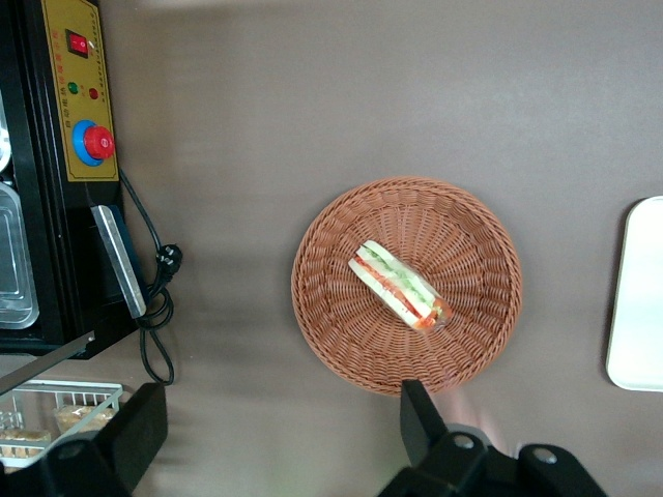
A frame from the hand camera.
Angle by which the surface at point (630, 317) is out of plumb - 89 deg
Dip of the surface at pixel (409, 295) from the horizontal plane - 49 deg
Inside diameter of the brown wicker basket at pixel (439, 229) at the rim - 273 mm
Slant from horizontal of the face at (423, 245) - 3 deg
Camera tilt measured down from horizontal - 77 deg
